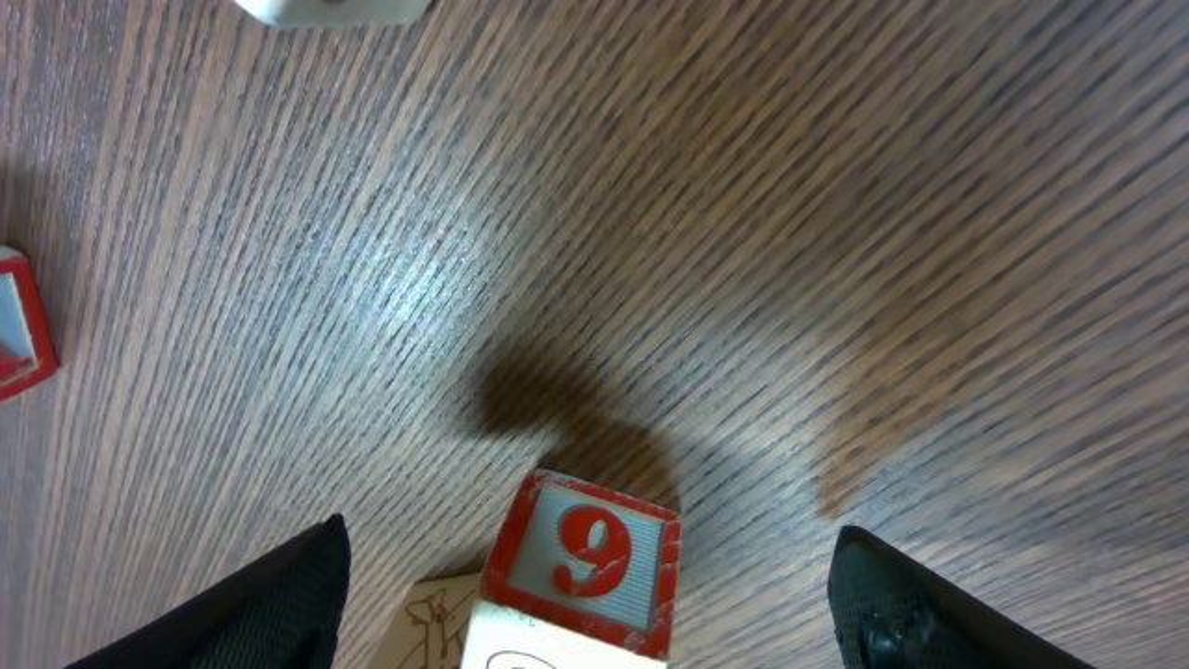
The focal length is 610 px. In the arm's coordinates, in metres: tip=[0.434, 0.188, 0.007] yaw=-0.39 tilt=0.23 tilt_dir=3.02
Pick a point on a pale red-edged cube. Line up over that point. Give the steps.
Pale red-edged cube: pixel (30, 370)
Spot straight below the gripper: (587, 554)
Error right in the image ≈ -0.120 m
Error up in the image ≈ 0.011 m
Image right, in the arm's axes = (cos(yaw), sin(yaw)) = (cos(-0.39), sin(-0.39)) = (0.925, -0.380)
Image up, in the arm's axes = (-sin(yaw), cos(yaw)) = (0.380, 0.925)
Move = error right × image right + error up × image up = -0.120 × (0.925, -0.380) + 0.011 × (0.380, 0.925) = (-0.107, 0.056) m
New position = tip + move = (0.434, 0.188) + (-0.107, 0.056) = (0.327, 0.244) m
Distance to move = √((-0.107)² + 0.056²) = 0.121 m
Already lined up (within 0.02 m)? 0.121 ≥ 0.02, so no
